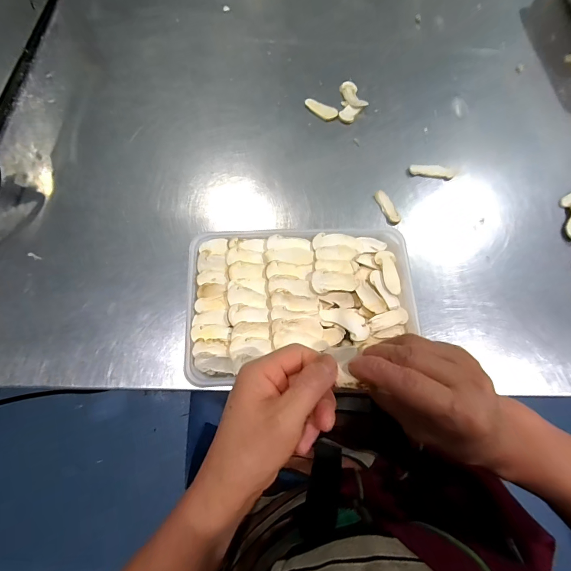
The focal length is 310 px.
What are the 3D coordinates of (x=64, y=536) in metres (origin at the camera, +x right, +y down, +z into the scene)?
(-0.705, 0.802, 1.005)

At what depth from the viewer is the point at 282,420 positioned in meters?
0.19

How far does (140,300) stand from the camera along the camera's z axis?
1.121ft

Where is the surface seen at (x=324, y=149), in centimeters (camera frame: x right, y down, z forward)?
(5.2, -18.1, 41.7)

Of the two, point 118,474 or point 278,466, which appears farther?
point 118,474

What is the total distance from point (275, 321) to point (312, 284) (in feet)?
0.17

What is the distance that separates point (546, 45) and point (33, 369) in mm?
830

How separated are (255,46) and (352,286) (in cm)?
39.9

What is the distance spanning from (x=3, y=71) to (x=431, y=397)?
24.38 inches

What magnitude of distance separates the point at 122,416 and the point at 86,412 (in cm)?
10.9

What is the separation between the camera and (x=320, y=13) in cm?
49.9

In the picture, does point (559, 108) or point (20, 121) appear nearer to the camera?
point (20, 121)

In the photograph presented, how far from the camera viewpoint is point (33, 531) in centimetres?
97.7

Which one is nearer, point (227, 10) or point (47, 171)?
point (47, 171)

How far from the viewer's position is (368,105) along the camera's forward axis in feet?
1.44

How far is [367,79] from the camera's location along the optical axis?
17.84 inches

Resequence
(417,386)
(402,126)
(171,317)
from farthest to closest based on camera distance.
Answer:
(402,126), (171,317), (417,386)

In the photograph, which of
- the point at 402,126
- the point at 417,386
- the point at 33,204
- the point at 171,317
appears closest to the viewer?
the point at 417,386

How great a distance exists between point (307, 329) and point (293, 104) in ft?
1.04

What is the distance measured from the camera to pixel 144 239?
36.6 cm

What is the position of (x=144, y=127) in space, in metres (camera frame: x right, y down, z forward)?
(-0.181, -0.203, 0.404)

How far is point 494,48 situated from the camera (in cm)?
48.2

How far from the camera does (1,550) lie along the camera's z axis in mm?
944
